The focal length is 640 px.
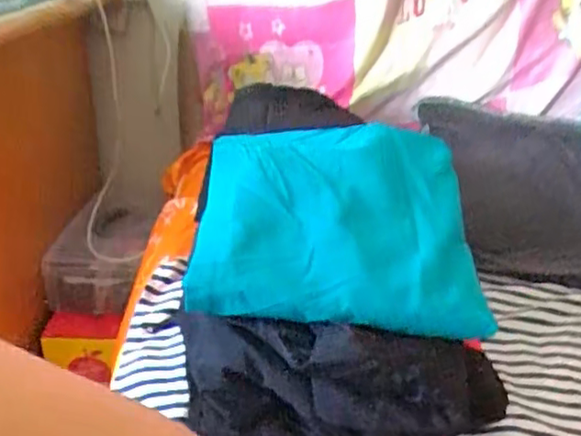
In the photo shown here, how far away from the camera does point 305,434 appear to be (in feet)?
1.845

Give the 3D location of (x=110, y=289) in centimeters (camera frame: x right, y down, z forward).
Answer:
(-26.1, 10.4, 92.2)

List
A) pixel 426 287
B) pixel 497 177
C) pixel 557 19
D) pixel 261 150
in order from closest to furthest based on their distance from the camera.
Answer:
pixel 426 287, pixel 261 150, pixel 497 177, pixel 557 19

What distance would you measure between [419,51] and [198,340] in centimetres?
74.9

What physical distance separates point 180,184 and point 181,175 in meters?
0.023

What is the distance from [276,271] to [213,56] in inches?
30.76

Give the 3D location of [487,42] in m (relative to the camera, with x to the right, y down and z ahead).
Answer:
(0.353, -0.314, 1.155)

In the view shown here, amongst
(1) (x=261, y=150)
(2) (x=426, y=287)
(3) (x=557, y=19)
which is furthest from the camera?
(3) (x=557, y=19)

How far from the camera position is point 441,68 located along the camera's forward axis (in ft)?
3.804

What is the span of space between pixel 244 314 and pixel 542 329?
0.421 metres

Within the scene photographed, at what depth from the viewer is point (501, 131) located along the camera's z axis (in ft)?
3.760

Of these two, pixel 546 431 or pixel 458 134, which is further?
pixel 458 134

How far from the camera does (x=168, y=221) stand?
37.57 inches

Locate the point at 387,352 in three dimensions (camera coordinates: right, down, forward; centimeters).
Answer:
(7.8, 10.8, 51.4)

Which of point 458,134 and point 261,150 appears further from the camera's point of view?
point 458,134

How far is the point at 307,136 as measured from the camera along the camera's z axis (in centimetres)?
71.2

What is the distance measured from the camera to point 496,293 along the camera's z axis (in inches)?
32.09

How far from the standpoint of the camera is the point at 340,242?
1.980 ft

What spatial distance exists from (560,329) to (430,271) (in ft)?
0.974

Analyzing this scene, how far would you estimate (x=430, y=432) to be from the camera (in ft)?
1.771

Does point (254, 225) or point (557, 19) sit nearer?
point (254, 225)

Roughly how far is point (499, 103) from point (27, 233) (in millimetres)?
830

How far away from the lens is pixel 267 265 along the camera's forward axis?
0.563 meters
